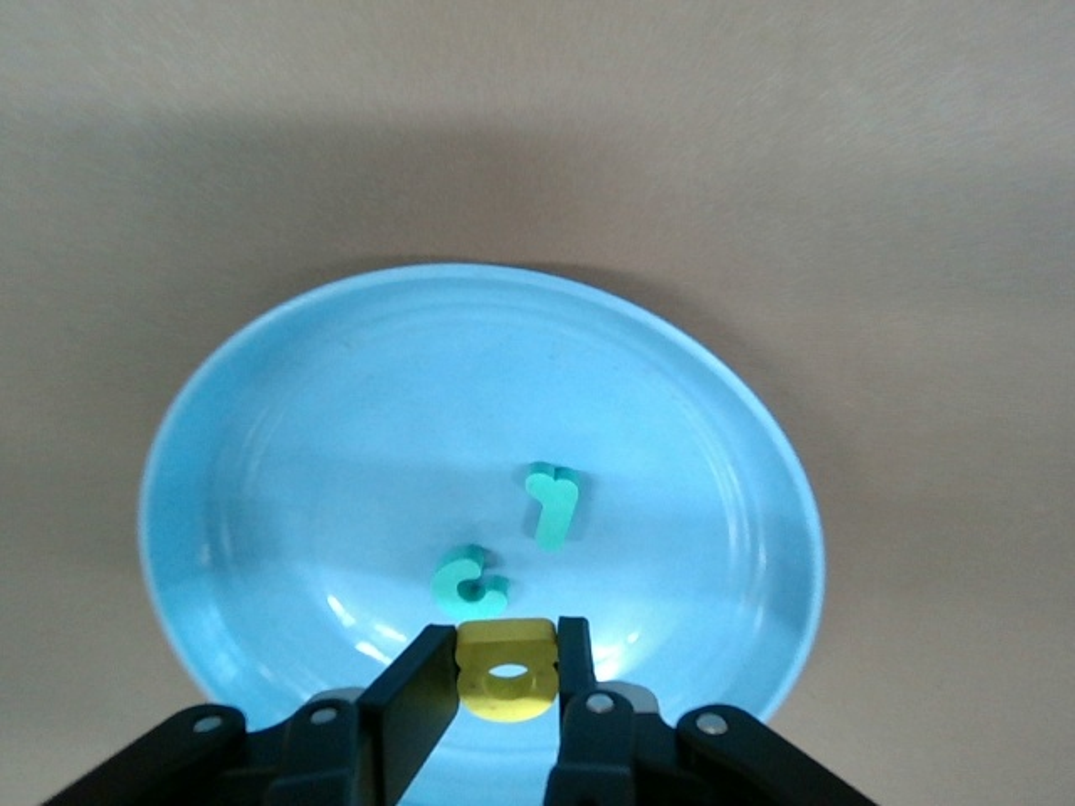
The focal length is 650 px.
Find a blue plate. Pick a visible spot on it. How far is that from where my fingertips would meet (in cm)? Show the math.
Where the fingertips would meet: at (501, 656), depth ~ 16.4 cm
Blue plate: at (360, 435), depth ~ 19.4 cm
Forward = object depth - fingertip depth = 19.4 - 16.4 = 3.0 cm
Right of the fingertips ~ -4.4 cm
Down from the fingertips ~ -5.5 cm
Distance = sqrt(forward**2 + right**2 + down**2) = sqrt(3.0**2 + (-4.4)**2 + (-5.5)**2) = 7.7 cm
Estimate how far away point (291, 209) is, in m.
0.173
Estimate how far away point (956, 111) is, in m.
0.157
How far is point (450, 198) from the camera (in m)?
0.170
